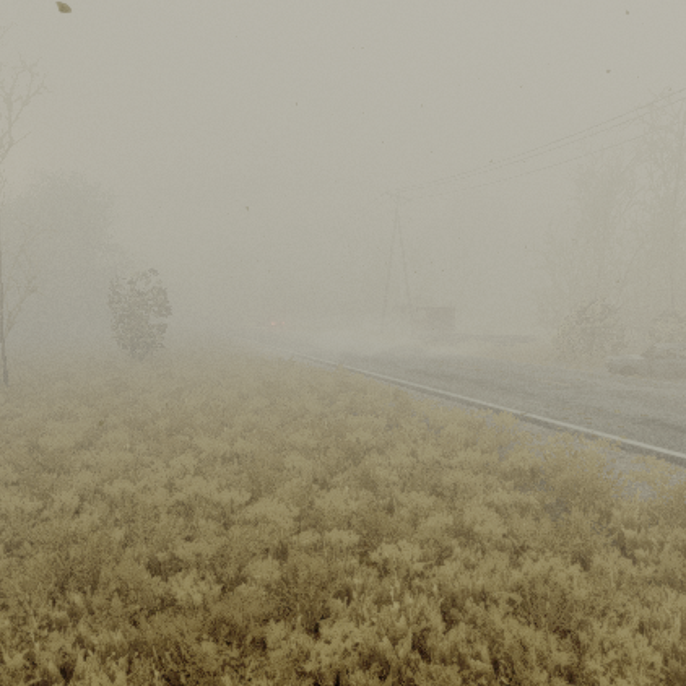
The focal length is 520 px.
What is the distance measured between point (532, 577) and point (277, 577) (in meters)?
2.78

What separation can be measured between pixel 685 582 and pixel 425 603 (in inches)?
124

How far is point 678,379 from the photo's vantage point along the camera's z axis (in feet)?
63.0

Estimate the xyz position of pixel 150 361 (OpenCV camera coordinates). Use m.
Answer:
(-9.38, 0.99, 24.74)

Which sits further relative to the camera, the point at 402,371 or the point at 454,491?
the point at 402,371

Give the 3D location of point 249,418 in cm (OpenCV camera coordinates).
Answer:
(-229, 187, 1241)

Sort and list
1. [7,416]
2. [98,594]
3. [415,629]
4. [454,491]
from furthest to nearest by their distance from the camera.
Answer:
[7,416] > [454,491] > [98,594] > [415,629]

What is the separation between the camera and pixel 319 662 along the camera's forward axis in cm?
433

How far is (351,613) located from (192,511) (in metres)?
3.69

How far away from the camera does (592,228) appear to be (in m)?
29.1

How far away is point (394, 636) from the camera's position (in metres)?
4.62

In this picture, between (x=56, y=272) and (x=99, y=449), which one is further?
(x=56, y=272)

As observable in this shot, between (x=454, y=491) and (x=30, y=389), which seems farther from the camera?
(x=30, y=389)

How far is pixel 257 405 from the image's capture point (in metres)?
14.9

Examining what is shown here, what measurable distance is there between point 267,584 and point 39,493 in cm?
448

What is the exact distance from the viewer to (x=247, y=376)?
19287 mm

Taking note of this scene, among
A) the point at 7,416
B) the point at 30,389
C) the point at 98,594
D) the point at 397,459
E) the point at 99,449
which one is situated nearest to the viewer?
the point at 98,594

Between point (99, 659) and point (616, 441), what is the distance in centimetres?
993

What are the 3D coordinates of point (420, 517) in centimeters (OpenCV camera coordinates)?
(103, 240, 701)

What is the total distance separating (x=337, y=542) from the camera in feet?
20.8

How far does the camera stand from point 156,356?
28.2 metres
